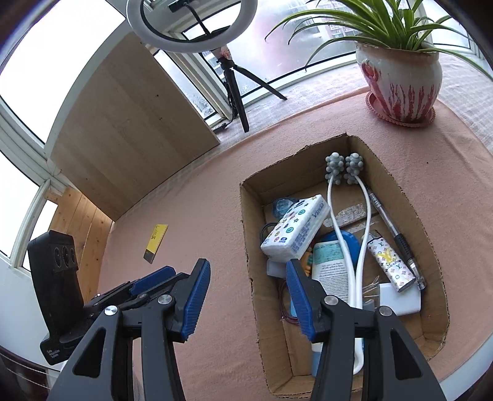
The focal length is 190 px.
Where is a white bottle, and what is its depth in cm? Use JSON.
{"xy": [331, 271], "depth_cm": 16.4}
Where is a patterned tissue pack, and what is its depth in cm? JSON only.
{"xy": [296, 234], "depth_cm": 16.9}
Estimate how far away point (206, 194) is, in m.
0.385
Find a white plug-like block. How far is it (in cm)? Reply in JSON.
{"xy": [399, 299], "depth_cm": 12.0}
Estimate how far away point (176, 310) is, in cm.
7.0
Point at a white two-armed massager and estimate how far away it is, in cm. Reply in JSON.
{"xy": [335, 167], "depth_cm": 20.7}
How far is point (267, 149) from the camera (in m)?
0.358
